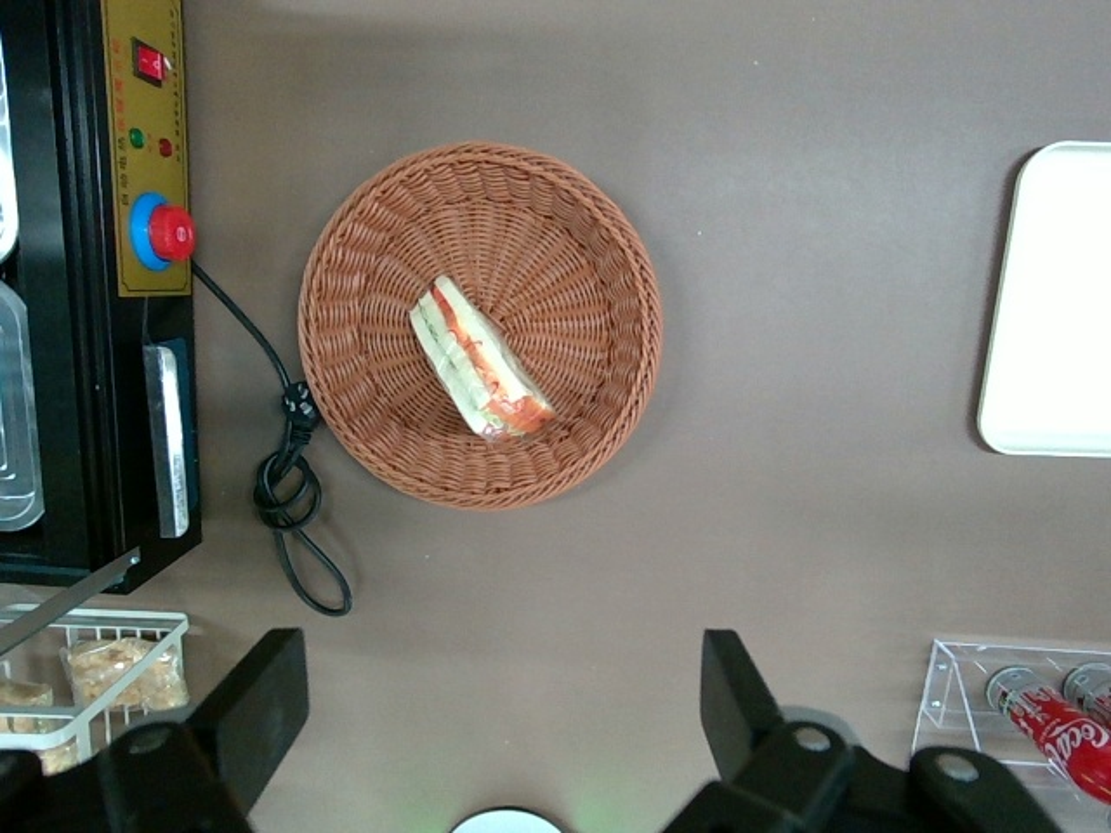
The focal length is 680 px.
Suppose the picture is rotated 270 degrees clockwise. Is the cream tray seen at <1051, 297> then in the bottom or top half?
(A) bottom (B) top
B
Which way should the wrist camera pan, right or left, to push the cream tray seen at <1051, 297> out of the image soonest?
(A) left (B) right
A
